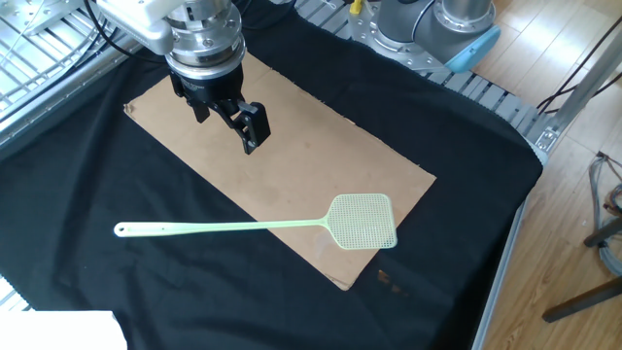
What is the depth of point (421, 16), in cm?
89.6
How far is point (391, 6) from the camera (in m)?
0.931
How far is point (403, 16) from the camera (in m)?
0.922
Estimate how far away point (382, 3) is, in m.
0.962
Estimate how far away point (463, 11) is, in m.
0.795
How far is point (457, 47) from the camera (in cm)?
86.1
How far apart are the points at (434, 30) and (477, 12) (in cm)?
9.9
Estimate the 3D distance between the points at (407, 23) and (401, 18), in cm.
1.7
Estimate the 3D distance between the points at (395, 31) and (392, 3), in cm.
6.6
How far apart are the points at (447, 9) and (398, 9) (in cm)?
13.1
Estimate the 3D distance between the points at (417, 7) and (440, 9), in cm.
6.9
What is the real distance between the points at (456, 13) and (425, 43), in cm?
11.5
